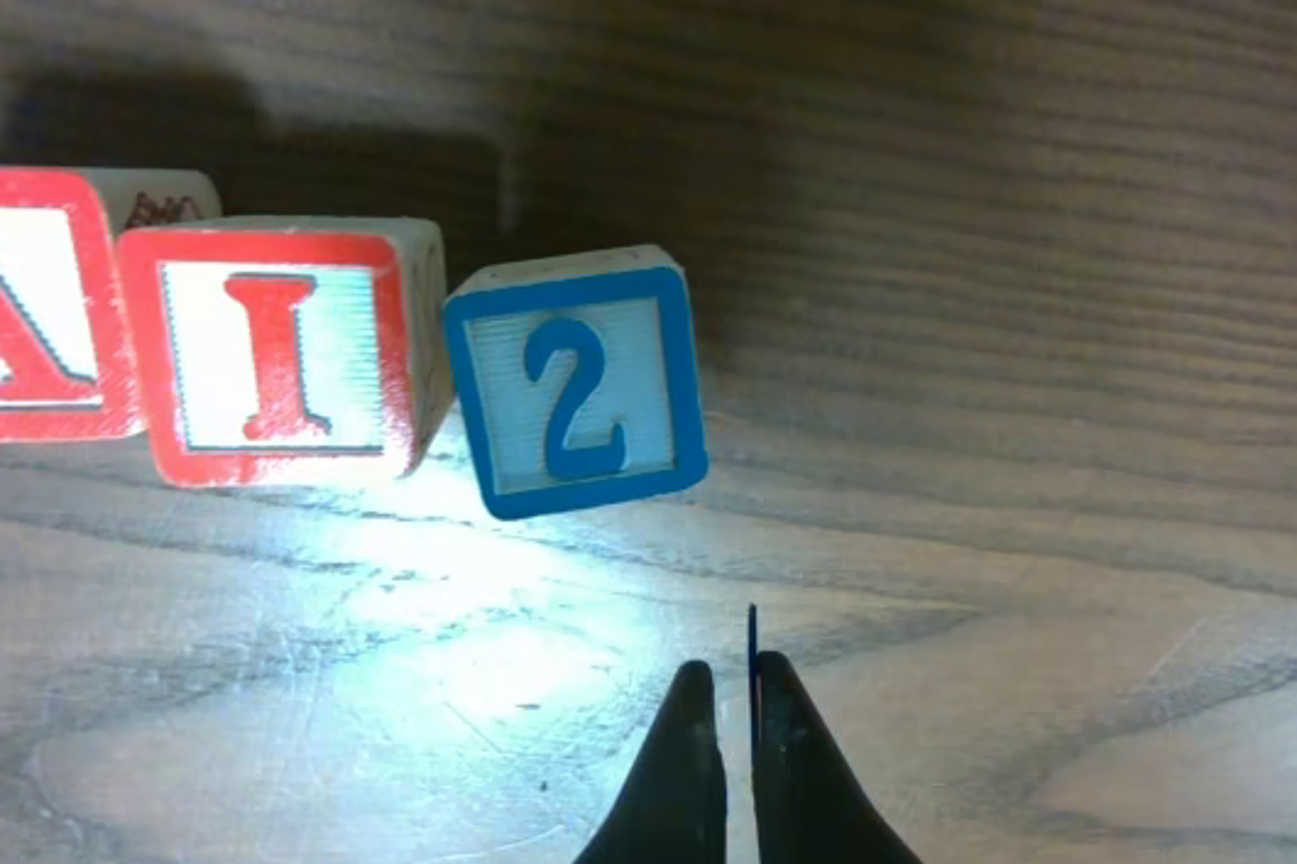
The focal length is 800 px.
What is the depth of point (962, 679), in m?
0.16
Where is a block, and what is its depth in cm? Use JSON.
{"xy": [568, 326], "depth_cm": 9.7}
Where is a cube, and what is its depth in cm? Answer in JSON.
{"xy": [280, 304], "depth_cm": 9.1}
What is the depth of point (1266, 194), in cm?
13.9
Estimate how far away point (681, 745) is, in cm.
7.2
